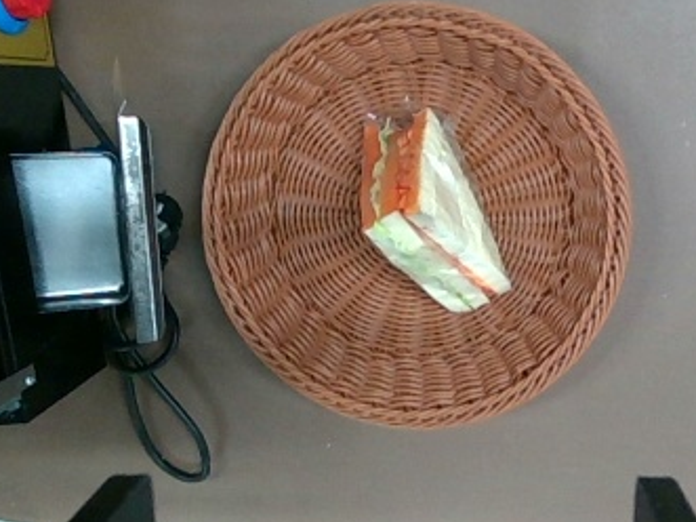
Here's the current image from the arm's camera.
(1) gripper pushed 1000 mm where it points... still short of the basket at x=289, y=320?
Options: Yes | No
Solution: No
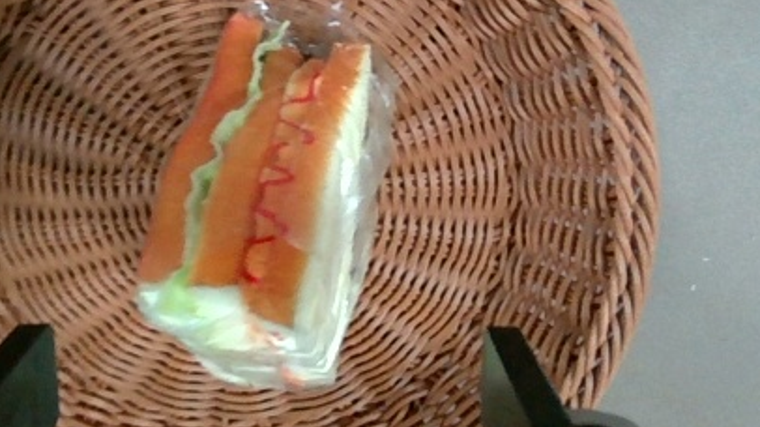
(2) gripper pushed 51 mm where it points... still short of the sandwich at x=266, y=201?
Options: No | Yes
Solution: No
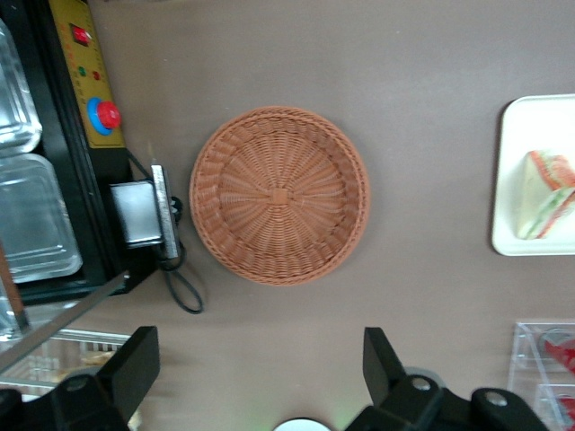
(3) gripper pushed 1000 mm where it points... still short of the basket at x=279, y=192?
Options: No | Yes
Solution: No
